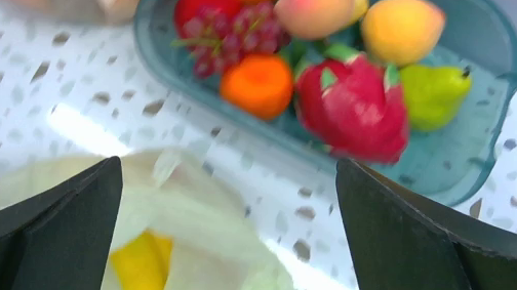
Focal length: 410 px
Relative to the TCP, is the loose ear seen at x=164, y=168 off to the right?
No
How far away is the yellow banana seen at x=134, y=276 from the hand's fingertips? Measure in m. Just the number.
0.211
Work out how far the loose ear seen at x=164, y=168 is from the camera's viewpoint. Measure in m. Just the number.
0.292
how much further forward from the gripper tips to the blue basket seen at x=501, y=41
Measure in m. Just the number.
0.239
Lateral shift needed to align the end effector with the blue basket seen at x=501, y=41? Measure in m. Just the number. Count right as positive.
0.275
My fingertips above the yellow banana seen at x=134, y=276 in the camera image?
Yes
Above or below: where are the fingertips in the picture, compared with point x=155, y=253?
Above
